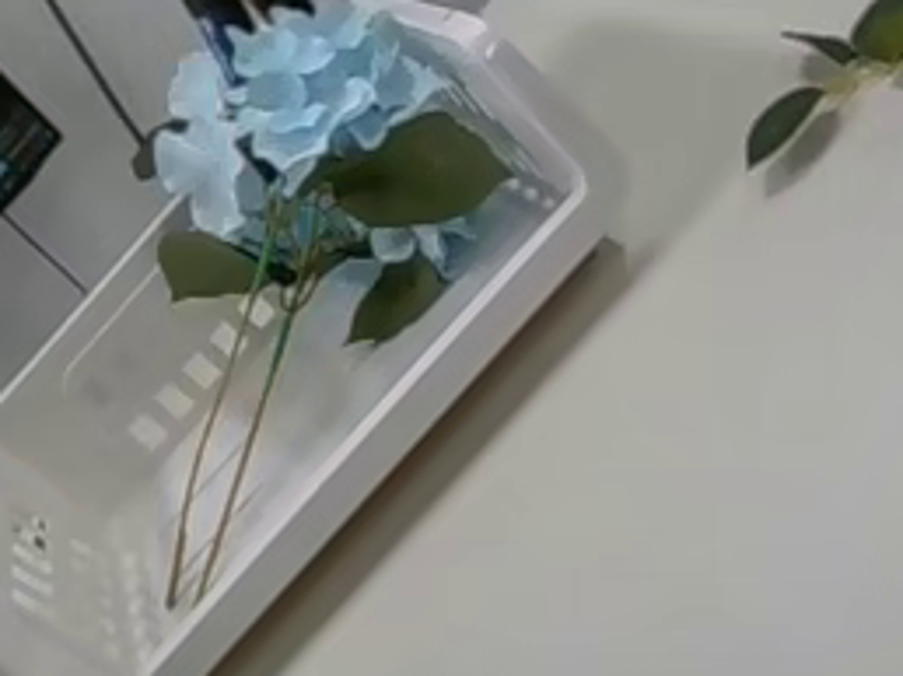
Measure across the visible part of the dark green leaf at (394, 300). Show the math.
Physical size ≈ 5.7 cm
Endpoints: (355, 340), (432, 263)
Apparent size = √((432 - 355)² + (340 - 263)²) = 109 px
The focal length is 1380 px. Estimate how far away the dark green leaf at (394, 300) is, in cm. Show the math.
Distance from the camera = focal length · physical size / apparent size = 1380 · 5.7 / 109 = 72.2 cm
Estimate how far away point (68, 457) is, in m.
0.833
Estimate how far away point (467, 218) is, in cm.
70.2
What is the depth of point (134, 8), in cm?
225.5
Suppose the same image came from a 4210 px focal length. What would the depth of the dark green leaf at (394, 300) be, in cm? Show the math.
Distance from the camera = focal length · physical size / apparent size = 4210 · 5.7 / 109 = 220.2 cm
